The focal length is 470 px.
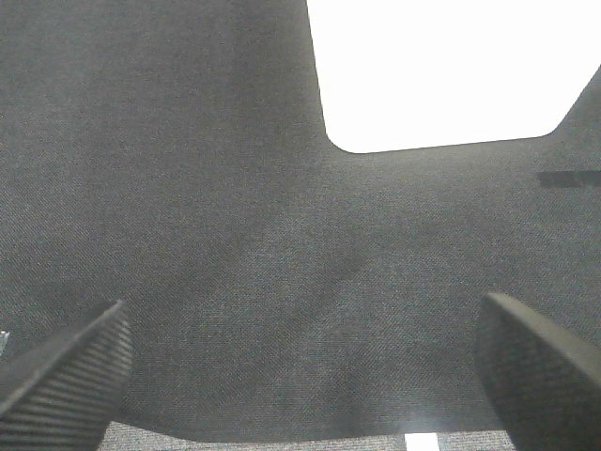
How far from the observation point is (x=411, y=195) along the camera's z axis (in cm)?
40.0

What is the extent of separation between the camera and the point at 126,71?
1.621ft

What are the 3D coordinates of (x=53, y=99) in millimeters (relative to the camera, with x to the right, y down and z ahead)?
(-247, -110, 474)

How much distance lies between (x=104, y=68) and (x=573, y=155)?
18.25 inches

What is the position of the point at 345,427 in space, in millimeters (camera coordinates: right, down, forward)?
(29, 140, 304)

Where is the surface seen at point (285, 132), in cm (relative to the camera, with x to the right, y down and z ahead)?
(-1.5, -7.2, 44.4)

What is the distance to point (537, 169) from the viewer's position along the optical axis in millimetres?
411

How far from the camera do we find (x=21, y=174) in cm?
42.3

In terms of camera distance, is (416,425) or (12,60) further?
(12,60)

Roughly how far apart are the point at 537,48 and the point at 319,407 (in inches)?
11.47

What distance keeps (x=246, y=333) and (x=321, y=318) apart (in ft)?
0.181

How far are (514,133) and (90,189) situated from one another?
376mm

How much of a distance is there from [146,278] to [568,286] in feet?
1.042

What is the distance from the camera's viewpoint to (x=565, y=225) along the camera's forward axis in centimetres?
37.9

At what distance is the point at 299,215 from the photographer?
1.288 feet

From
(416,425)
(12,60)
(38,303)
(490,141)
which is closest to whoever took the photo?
(416,425)

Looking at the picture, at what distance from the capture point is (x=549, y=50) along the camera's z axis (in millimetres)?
340

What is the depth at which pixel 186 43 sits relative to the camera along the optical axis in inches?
20.37

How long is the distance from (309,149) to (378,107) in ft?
0.259

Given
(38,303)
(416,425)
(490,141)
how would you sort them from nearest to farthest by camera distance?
(416,425), (38,303), (490,141)

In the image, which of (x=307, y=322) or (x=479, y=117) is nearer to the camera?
(x=307, y=322)

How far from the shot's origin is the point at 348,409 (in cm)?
31.0

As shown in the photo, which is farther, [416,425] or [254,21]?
[254,21]
